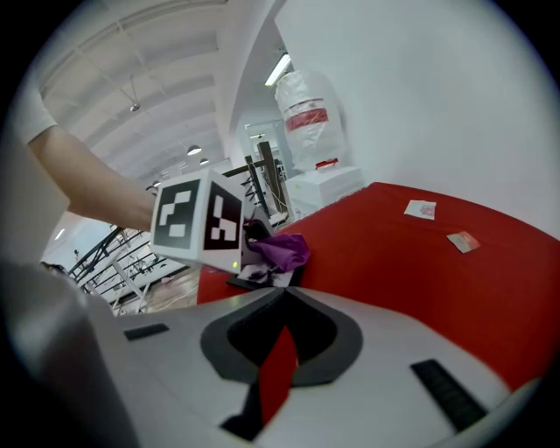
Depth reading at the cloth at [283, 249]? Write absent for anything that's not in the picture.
8.3 inches
